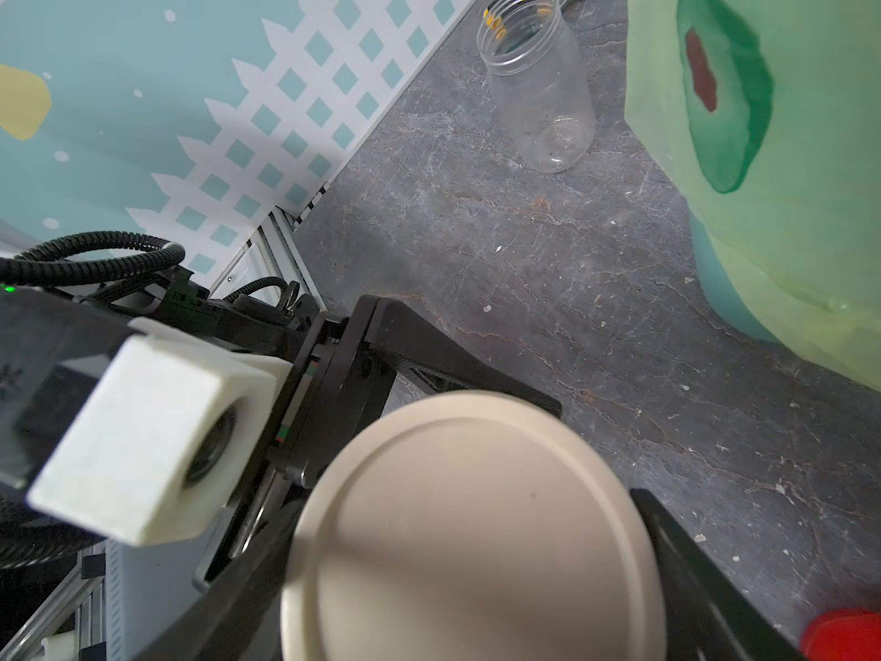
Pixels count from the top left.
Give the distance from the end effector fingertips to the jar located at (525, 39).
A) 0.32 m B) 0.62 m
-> A
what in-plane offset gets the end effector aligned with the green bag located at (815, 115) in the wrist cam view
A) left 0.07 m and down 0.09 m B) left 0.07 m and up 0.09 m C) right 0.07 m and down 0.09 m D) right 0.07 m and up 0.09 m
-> D
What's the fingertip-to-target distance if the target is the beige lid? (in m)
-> 0.02 m
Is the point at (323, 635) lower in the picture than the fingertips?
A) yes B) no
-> A
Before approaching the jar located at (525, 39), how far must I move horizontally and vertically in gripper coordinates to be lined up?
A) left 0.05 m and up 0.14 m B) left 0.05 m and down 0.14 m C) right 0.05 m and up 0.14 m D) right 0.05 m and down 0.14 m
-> C
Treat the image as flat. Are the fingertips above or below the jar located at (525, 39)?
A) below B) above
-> A
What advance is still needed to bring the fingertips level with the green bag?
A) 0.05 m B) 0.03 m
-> B
